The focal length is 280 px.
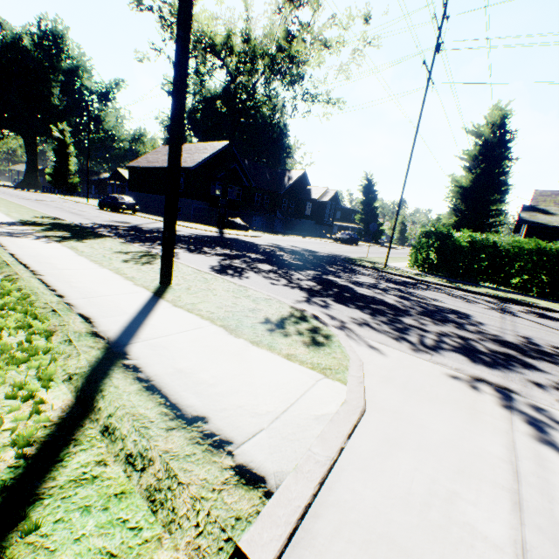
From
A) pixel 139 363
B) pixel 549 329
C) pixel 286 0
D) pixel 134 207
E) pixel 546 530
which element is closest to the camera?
pixel 546 530

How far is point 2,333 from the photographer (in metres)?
2.85

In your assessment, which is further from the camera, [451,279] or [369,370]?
[451,279]

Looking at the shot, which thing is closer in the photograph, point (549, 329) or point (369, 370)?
point (369, 370)

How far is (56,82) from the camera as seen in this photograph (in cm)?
6469

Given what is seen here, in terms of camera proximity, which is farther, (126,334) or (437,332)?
(437,332)

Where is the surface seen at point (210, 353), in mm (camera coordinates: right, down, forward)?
(-730, 785, 2975)

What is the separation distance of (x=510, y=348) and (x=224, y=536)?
18.6 ft

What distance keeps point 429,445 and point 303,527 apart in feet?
4.09

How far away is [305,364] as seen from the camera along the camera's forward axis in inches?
120

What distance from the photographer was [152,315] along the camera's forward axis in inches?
147

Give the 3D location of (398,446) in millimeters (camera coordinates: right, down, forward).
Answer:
(904, 1268, 2119)

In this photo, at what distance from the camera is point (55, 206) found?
2242 centimetres

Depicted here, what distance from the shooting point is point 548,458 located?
225 centimetres

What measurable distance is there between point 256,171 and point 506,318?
1638 inches

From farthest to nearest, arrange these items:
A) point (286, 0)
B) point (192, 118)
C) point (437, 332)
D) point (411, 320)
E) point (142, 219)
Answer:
1. point (192, 118)
2. point (142, 219)
3. point (286, 0)
4. point (411, 320)
5. point (437, 332)

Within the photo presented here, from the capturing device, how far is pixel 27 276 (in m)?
4.48

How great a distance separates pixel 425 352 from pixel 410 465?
2.50m

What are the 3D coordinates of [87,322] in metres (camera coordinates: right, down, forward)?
(-2.22, 0.50, 3.24)

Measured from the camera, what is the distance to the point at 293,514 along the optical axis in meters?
1.48

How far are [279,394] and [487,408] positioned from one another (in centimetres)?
218

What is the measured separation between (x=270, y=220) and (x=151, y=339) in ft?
140

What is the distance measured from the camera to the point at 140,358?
267cm
